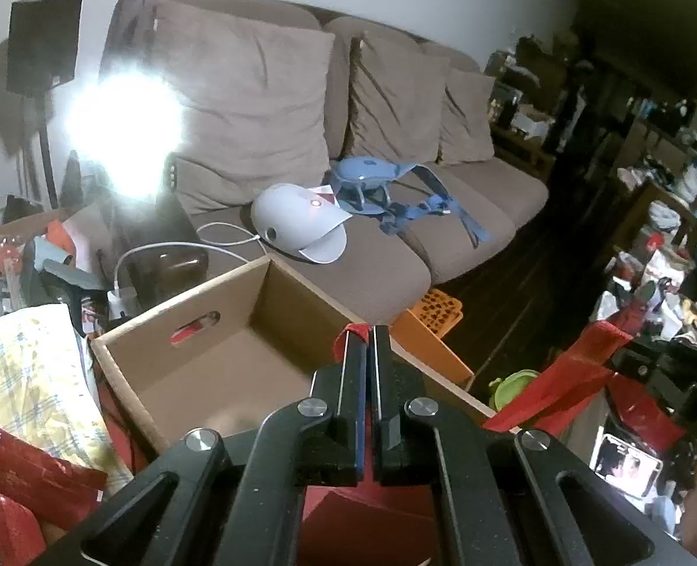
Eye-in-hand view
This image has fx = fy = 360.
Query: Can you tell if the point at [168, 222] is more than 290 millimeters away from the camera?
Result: yes
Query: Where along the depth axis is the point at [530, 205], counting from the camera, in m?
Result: I'd say 1.512 meters.
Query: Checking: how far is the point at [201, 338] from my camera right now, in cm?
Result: 40.5 centimeters.
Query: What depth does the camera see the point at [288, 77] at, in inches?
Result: Its depth is about 33.1 inches.
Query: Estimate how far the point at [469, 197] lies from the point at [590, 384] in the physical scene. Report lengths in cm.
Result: approx 125.1 centimeters
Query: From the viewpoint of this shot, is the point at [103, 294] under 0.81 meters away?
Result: yes
